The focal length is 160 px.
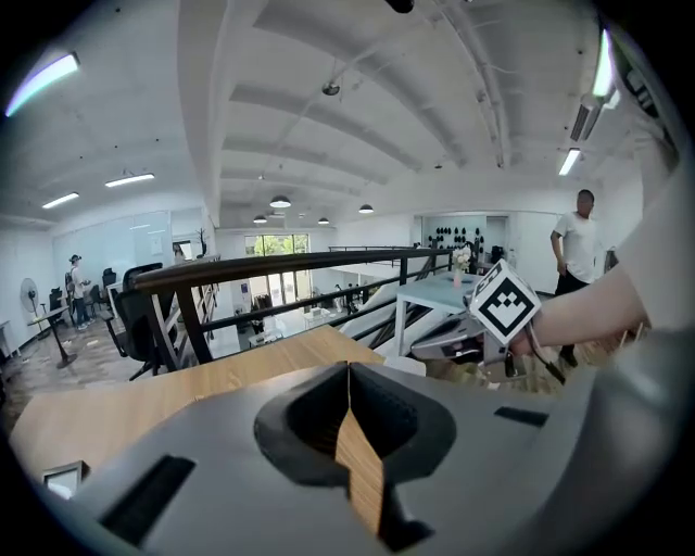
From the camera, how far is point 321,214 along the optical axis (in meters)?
6.126

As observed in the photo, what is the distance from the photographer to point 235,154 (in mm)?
2846

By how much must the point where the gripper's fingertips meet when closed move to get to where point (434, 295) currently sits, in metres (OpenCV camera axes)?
(0.560, 0.047, 0.844)

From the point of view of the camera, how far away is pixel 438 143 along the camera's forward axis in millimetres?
2813

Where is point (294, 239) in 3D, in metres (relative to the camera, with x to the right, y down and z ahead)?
(-1.893, -1.545, 5.994)

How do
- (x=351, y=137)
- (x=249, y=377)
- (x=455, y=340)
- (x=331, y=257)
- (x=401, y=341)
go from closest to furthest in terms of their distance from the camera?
(x=455, y=340) < (x=249, y=377) < (x=331, y=257) < (x=401, y=341) < (x=351, y=137)

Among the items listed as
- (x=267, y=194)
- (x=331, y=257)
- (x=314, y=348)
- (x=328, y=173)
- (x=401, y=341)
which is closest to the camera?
(x=314, y=348)

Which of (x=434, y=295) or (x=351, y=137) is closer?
(x=434, y=295)

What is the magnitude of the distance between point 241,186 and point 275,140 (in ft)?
7.223

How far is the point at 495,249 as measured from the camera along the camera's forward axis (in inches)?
166.38

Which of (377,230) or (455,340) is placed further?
(377,230)

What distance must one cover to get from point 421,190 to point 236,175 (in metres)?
5.403

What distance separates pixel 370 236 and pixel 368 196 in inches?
58.80

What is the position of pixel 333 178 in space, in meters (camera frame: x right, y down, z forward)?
(-0.352, -3.345, 4.891)

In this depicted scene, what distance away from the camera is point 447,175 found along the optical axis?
376.0 centimetres

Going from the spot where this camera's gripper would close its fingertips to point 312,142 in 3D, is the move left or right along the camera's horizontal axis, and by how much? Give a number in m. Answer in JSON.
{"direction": "left", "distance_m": 0.747}

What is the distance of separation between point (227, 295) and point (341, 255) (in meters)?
3.597

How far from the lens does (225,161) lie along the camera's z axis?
2.982m

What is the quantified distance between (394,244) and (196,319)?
5.627m

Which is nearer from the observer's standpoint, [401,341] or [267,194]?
[401,341]

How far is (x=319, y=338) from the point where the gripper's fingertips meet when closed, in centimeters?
44.2

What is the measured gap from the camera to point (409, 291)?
3.516ft

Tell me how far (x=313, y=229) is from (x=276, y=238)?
1436 mm

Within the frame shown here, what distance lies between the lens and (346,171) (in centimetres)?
419.4

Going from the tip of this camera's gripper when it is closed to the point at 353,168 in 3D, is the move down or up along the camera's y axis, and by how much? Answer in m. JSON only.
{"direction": "up", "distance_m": 3.324}

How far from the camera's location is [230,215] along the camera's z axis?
16.156ft

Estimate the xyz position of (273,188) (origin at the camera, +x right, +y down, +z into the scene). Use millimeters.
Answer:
(-2411, -3098, 4862)
